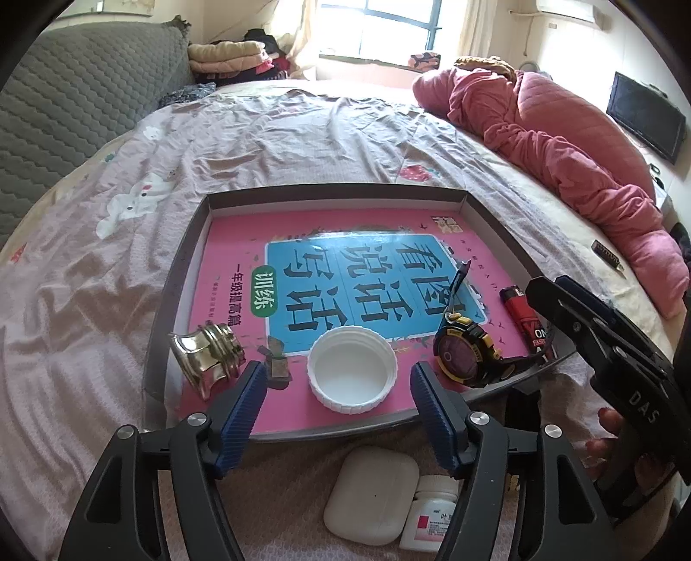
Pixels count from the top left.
The actual distance between pixel column 177, row 370 and pixel column 448, row 443 is close to 15.4 cm.
A string stretched from pixel column 210, row 354 to pixel column 527, row 143 would measure 85.1 cm.
Weighing pixel column 524, row 202 against pixel column 177, row 370 for camera distance, the nearer is pixel column 177, row 370.
